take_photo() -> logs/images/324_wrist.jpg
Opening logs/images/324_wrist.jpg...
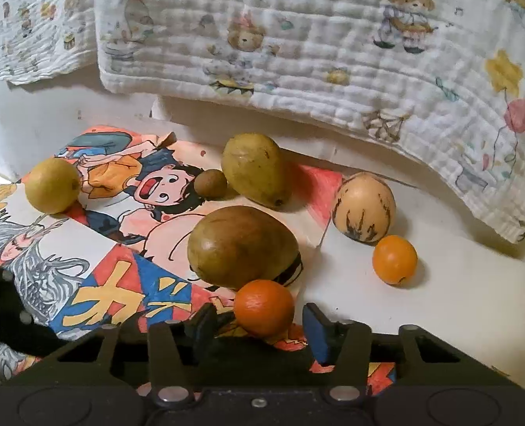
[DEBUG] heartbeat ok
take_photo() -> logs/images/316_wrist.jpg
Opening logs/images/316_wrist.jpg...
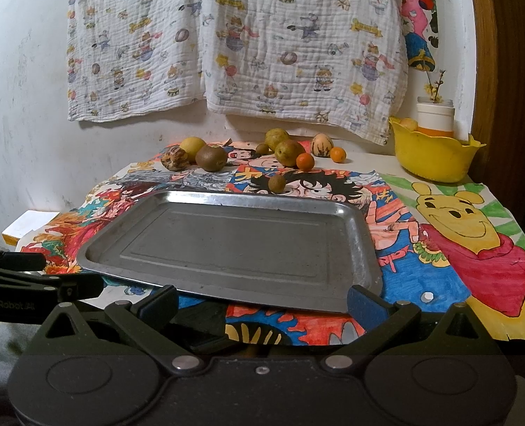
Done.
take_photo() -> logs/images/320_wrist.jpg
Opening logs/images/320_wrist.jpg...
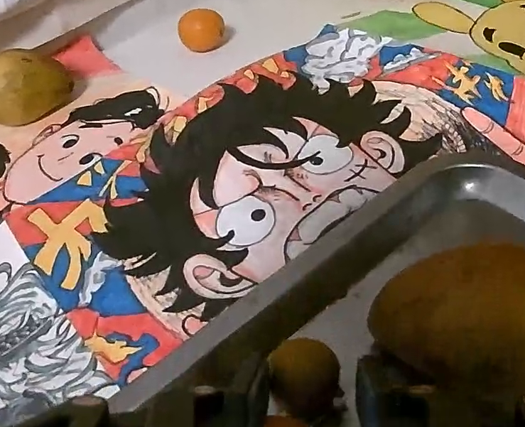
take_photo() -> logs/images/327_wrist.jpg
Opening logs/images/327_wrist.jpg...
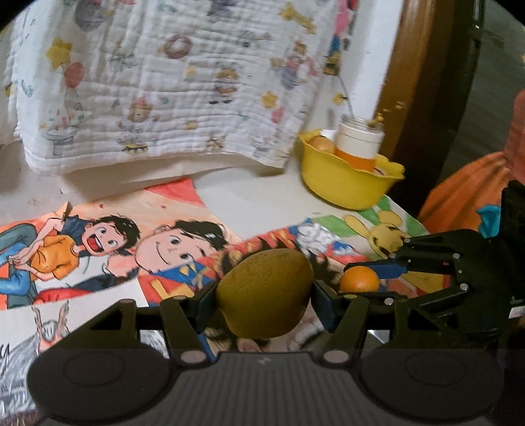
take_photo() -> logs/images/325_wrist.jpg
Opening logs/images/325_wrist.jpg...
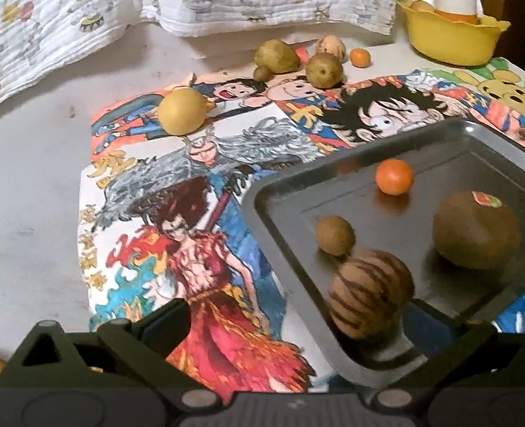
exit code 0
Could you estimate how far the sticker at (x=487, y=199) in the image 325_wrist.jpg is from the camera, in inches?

Somewhere near 7.4 inches.

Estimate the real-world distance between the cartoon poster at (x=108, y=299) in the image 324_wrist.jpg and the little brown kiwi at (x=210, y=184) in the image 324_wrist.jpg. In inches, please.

About 5.2 inches apart.

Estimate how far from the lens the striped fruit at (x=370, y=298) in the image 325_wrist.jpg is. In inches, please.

Approximately 6.4 inches.

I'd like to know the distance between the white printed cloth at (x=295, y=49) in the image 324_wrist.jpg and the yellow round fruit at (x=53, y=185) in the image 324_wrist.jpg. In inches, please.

I get 9.3 inches.

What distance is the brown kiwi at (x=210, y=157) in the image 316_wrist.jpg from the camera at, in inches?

The brown kiwi at (x=210, y=157) in the image 316_wrist.jpg sits about 18.5 inches away.

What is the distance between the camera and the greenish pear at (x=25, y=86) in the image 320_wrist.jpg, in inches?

Around 13.1 inches.

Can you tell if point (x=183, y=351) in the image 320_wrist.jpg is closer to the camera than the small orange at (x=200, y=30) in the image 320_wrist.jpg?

yep

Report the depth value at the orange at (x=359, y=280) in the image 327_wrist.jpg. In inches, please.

7.4 inches, roughly.

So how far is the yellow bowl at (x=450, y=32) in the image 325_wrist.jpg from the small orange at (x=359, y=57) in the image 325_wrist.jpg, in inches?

6.7 inches

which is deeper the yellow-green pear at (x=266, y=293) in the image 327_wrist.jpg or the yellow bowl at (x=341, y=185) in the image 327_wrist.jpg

The yellow bowl is further.

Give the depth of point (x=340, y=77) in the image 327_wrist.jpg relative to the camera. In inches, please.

Estimated at 17.3 inches.

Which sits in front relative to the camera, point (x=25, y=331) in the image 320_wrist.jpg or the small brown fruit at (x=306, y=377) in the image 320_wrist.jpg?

It's the small brown fruit at (x=306, y=377) in the image 320_wrist.jpg.

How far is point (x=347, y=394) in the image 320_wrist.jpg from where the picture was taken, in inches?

7.0 inches from the camera.

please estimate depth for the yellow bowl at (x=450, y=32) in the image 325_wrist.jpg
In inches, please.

I'd estimate 16.9 inches.

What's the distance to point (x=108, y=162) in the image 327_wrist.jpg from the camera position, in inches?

Depth: 8.9 inches.

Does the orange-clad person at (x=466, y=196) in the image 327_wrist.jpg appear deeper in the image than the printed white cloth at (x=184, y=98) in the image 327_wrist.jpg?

yep

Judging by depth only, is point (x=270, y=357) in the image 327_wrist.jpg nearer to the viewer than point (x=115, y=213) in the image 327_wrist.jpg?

yep

